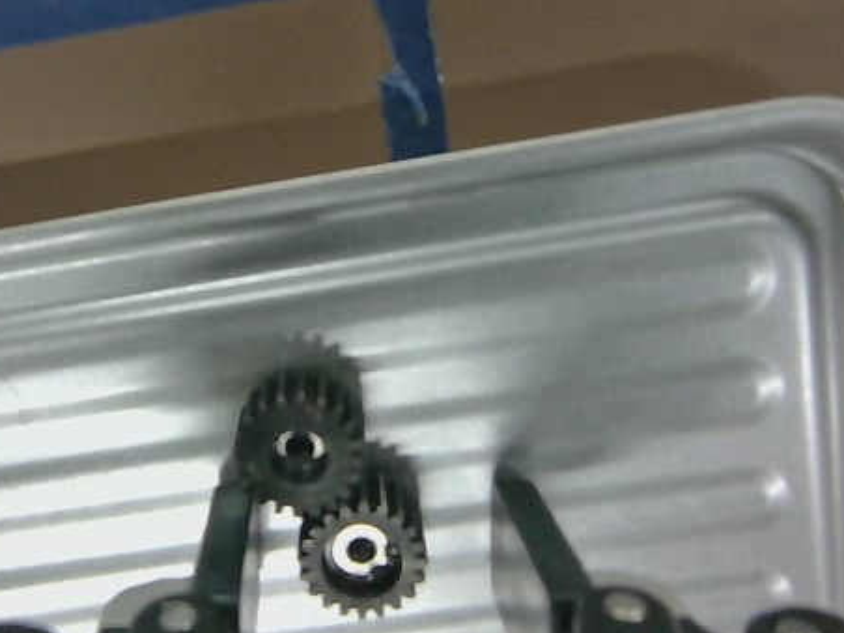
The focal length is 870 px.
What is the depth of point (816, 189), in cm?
14.0
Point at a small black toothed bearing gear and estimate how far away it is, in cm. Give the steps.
Position in the image: (363, 553)
Endpoints: (323, 600), (415, 492)
Apparent size = sqrt((415 - 323)^2 + (600 - 492)^2) = 142 px
Real size ≈ 2.4 cm
Depth = focal length * real size / apparent size = 870 * 2.4 / 142 = 14.7 cm
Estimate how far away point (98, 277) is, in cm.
14.7
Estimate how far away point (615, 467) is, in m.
0.152
